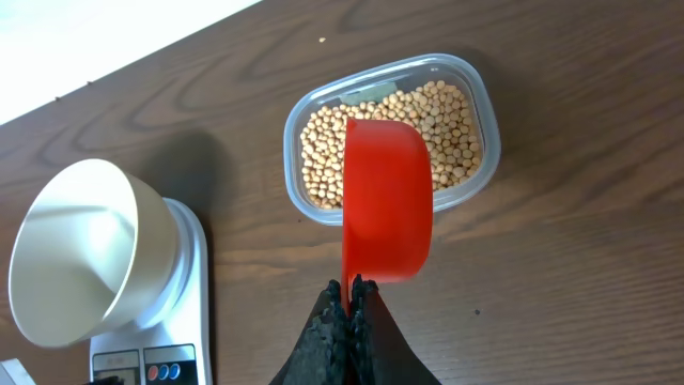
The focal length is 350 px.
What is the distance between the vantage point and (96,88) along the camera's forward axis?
0.54 meters

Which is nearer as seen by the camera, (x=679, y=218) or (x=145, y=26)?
(x=679, y=218)

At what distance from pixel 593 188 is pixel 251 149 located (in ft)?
1.07

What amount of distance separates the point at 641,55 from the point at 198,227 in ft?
1.42

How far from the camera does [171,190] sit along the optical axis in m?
0.42

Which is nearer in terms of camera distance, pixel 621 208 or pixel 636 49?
pixel 621 208

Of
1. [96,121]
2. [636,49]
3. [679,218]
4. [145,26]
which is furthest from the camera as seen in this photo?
[96,121]

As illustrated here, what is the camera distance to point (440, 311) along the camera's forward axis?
0.921 feet

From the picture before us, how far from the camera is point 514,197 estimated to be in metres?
0.28

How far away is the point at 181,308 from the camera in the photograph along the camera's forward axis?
344 millimetres

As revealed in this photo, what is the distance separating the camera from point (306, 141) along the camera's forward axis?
0.962 feet

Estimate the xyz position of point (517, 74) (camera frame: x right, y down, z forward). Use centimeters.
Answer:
(15.9, -10.4, 30.7)

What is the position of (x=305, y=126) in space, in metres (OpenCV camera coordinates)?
(-0.029, -0.055, 0.296)

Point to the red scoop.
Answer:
(387, 198)

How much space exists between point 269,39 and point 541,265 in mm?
379

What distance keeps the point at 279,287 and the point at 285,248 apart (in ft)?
0.12

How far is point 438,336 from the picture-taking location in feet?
0.91

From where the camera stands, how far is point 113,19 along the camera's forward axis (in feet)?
1.45
